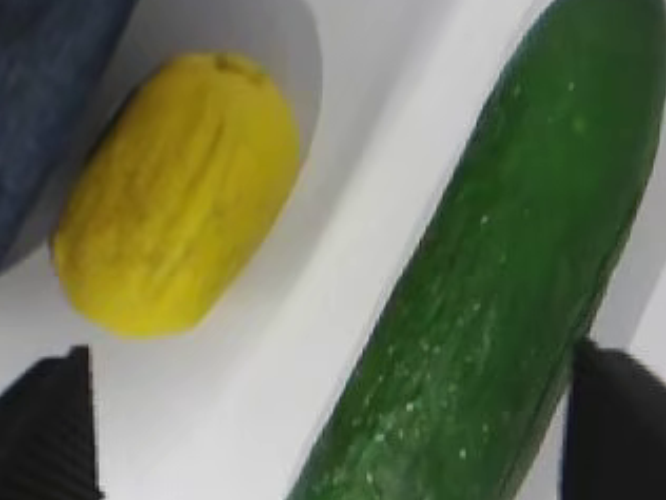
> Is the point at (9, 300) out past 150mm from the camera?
yes
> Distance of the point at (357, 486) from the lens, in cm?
21cm
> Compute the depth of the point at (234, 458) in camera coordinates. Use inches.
10in
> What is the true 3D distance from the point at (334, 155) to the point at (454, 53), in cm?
4cm
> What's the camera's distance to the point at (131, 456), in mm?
264mm
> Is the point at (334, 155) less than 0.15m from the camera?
no
